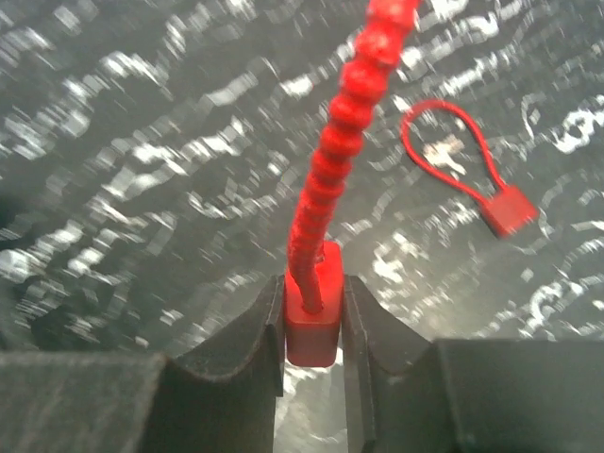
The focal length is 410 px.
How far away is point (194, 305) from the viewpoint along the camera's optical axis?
37.1 centimetres

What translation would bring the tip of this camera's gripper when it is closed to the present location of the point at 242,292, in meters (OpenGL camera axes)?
(-0.059, -0.038, -0.217)

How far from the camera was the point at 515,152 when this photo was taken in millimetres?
348

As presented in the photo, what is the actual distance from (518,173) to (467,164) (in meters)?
0.043

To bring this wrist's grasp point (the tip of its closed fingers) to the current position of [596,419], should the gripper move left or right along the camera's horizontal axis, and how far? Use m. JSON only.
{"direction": "right", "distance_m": 0.016}

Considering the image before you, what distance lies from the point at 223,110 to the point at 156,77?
0.083m

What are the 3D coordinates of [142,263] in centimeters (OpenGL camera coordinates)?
(-14.8, -3.5, -38.7)

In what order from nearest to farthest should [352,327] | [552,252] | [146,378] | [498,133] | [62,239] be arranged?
[146,378], [352,327], [552,252], [498,133], [62,239]

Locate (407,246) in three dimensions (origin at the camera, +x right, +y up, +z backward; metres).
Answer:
(0.091, -0.018, -0.349)

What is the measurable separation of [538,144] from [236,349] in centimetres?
35.7

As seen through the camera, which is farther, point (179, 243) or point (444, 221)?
point (179, 243)

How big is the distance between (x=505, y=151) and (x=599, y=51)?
0.127m

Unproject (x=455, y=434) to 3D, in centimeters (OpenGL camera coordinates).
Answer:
(1.5, -2.0, -3.9)

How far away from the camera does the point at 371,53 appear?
2.52 inches

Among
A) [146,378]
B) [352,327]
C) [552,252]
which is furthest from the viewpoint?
[552,252]

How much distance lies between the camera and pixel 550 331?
31.7cm

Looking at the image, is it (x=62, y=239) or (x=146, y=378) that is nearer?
(x=146, y=378)

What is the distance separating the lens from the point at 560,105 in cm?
34.9

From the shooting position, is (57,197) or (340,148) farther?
(57,197)

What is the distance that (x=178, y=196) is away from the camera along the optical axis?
393 millimetres

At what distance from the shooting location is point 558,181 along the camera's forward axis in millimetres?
337

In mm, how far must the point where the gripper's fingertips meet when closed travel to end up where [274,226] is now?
226

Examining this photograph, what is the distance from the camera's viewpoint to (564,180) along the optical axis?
33.6cm

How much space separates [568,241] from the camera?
1.074ft

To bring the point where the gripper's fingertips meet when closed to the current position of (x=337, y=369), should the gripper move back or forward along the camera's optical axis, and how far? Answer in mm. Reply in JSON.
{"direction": "forward", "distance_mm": 191}

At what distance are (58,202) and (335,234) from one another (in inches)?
10.90

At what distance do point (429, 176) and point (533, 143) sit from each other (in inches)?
3.71
